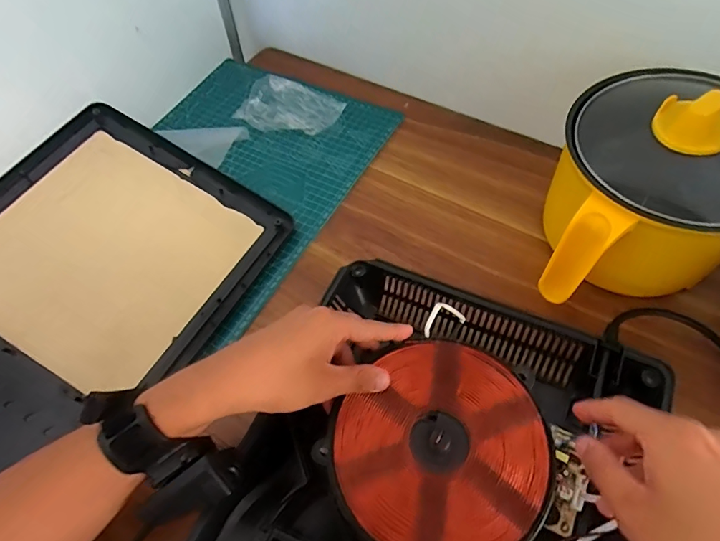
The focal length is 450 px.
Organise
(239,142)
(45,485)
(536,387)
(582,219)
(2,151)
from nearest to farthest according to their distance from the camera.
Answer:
(45,485) < (582,219) < (536,387) < (2,151) < (239,142)

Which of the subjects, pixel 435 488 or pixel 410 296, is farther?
pixel 410 296

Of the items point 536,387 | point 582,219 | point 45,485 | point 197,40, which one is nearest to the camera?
point 45,485

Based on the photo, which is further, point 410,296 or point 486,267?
point 486,267

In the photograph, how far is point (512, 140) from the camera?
560 millimetres

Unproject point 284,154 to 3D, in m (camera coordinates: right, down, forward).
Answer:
(-0.095, -0.145, 0.567)

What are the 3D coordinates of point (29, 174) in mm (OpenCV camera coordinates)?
(-357, -103, 489)

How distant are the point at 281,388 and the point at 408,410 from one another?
0.10 meters

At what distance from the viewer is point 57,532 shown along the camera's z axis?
11.78 inches

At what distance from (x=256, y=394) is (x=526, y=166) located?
419mm

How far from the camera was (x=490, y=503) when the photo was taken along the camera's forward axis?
0.31 meters

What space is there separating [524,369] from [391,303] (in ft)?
0.42

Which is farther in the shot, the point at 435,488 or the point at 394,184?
the point at 394,184

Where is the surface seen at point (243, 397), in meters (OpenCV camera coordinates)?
(-0.074, 0.081, 0.287)

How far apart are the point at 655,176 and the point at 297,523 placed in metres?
0.42

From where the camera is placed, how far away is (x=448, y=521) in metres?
0.30

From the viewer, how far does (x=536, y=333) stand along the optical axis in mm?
380

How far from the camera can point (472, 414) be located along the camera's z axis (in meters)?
0.34

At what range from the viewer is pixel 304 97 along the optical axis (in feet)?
1.90

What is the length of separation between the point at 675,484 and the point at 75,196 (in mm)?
573

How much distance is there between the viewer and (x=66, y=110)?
0.54 meters

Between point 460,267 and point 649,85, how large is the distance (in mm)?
235

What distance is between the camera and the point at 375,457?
1.068ft
